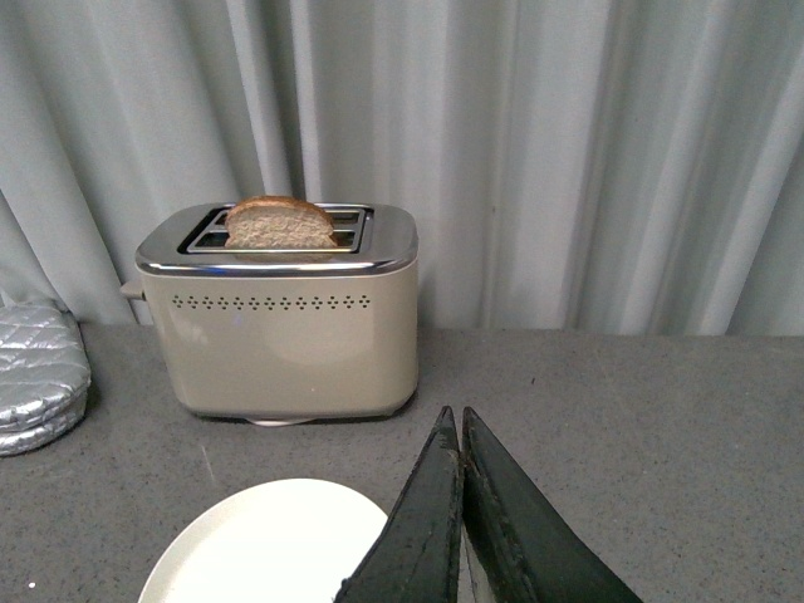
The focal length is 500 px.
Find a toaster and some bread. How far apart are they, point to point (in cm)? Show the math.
Toaster: pixel (274, 333), depth ~ 43.8 cm
Bread: pixel (264, 222), depth ~ 42.2 cm
Gap across the image ~ 9.4 cm
Depth gap = 43.8 - 42.2 = 1.6 cm
Straight-line distance = sqrt(gap across the image**2 + depth gap**2) = sqrt(9.4**2 + 1.6**2) = 9.5 cm
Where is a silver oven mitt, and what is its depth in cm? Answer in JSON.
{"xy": [43, 358], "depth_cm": 53.8}
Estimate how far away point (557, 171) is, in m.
0.558
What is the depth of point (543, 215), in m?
0.591
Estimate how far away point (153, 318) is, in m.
0.447
